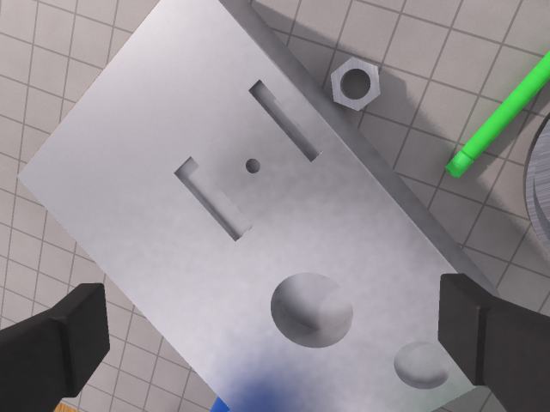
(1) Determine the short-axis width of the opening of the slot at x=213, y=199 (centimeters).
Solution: 1.0 cm
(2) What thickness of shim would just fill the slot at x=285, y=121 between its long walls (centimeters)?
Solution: 0.6 cm
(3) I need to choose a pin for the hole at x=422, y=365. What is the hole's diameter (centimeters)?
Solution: 2.0 cm
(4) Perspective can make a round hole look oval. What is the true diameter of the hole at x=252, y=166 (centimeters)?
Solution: 0.5 cm
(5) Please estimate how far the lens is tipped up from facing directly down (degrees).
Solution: 21 deg
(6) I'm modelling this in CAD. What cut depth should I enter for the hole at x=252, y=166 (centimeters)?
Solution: 0.5 cm
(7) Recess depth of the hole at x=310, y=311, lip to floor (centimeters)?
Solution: 1.4 cm
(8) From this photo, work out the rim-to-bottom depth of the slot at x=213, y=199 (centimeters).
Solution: 0.3 cm
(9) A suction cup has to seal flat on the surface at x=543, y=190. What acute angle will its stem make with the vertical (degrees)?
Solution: 0 deg
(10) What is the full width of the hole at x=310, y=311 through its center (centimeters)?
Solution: 3.1 cm
